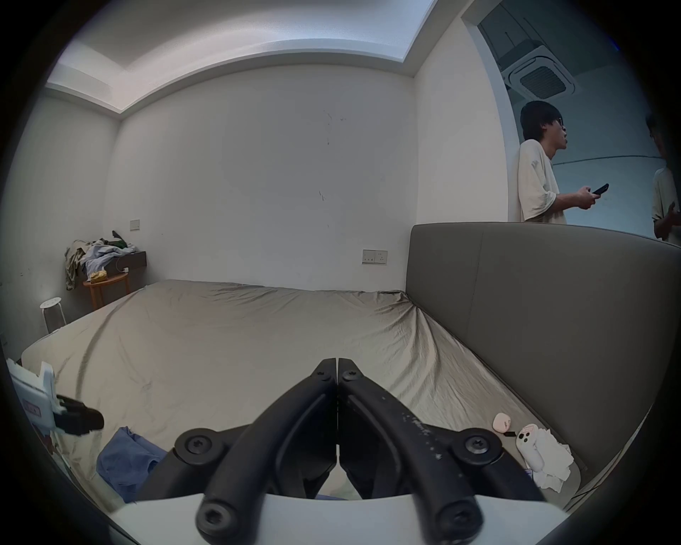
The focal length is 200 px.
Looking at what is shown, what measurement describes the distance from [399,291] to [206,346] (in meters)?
1.25

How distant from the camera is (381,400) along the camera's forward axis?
2.60 inches

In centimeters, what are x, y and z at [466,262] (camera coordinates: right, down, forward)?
(50.4, -4.3, 70.5)

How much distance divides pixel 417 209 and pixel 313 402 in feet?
4.81

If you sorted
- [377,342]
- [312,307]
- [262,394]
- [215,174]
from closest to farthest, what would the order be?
1. [262,394]
2. [377,342]
3. [312,307]
4. [215,174]

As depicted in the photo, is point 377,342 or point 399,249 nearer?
point 377,342

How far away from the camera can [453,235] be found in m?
0.81

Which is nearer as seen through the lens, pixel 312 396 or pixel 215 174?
pixel 312 396

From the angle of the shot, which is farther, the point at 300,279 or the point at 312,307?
the point at 300,279

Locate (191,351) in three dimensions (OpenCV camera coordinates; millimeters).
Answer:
(-524, 276, 545)

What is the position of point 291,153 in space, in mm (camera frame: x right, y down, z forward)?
(-341, -832, 1210)

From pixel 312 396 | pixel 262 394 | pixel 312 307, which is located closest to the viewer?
pixel 312 396

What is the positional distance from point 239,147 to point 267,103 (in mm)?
423

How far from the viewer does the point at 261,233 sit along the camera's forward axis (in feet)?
4.29

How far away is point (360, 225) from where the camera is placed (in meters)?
1.34

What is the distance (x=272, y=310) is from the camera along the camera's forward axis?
992mm

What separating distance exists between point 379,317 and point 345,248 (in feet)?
1.84

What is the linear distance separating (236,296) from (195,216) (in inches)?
29.59

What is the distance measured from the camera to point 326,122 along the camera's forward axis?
3.856 feet

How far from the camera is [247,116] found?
1.12 metres

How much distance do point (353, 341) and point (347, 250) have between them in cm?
74.1

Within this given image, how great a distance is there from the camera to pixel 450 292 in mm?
814

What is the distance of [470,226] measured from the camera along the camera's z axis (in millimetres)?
689
